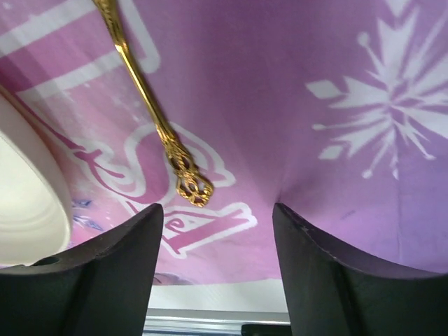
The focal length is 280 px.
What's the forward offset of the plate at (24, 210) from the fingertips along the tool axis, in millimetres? Around 20 millimetres.
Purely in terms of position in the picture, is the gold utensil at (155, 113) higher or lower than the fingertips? Higher.
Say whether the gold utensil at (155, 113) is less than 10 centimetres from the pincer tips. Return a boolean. True
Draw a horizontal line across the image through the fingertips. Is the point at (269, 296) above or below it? Below.
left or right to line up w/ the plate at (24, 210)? Left.
